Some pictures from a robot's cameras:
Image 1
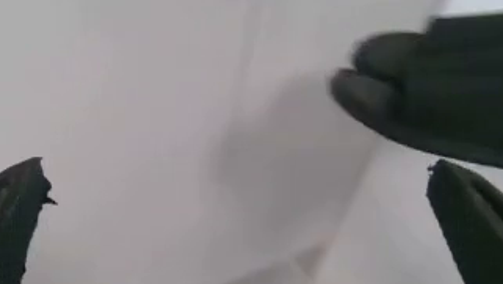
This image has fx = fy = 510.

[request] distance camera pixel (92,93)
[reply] Looks like 41.6 centimetres.
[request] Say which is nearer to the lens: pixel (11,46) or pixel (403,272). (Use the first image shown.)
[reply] Pixel (11,46) is the nearer one.
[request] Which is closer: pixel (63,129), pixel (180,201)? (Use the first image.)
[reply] It looks like pixel (63,129) is nearer.
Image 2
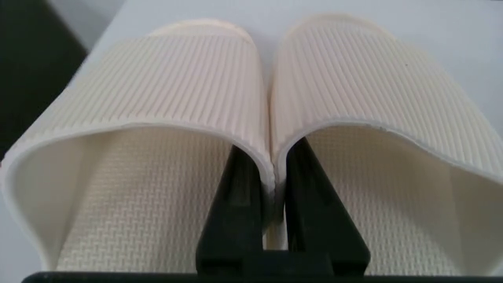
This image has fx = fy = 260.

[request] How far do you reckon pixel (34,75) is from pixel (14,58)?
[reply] ~3.3 centimetres
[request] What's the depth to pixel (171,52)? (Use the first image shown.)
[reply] I'd say 44.2 centimetres.
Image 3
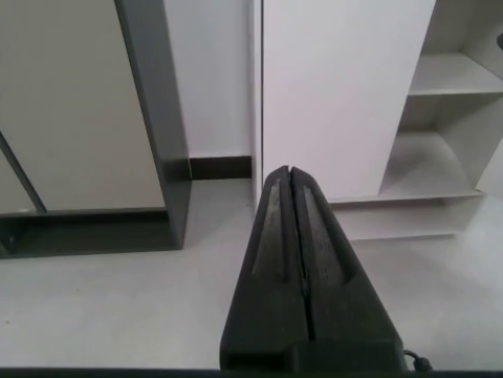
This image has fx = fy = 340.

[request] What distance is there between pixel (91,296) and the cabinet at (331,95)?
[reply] Close to 61.0 centimetres.
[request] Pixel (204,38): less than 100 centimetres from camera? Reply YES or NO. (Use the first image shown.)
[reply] YES
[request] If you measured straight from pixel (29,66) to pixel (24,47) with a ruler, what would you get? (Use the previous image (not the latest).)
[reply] Estimated: 2.9 centimetres.
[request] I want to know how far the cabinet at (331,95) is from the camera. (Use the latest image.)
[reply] Around 56.2 centimetres.
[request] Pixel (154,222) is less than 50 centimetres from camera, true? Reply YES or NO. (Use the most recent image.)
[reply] NO
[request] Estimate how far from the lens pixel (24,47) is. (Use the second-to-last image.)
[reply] Pixel (24,47) sits about 39.3 centimetres away.
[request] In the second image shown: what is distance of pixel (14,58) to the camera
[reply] Depth: 38.6 centimetres.
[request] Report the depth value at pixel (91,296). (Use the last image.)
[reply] Maybe 70.1 centimetres.
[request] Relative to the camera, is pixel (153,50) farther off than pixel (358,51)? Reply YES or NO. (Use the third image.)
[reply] YES
